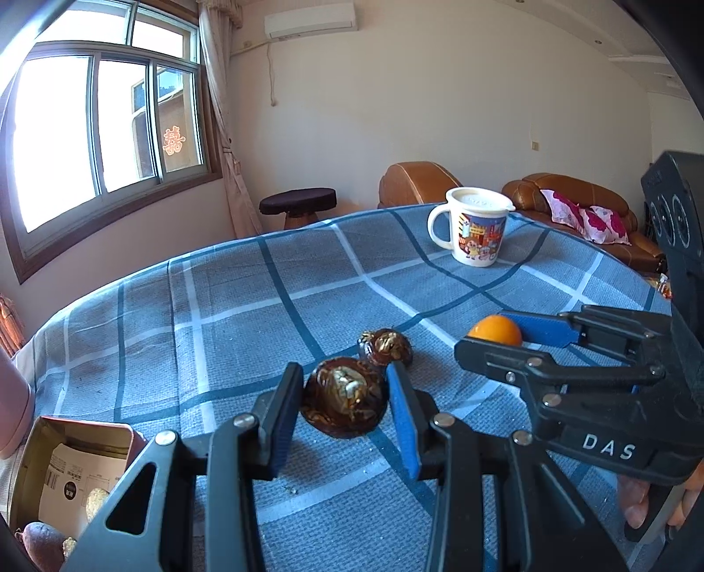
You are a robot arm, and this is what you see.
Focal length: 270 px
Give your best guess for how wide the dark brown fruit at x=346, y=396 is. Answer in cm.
3.6
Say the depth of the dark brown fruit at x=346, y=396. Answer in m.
0.106
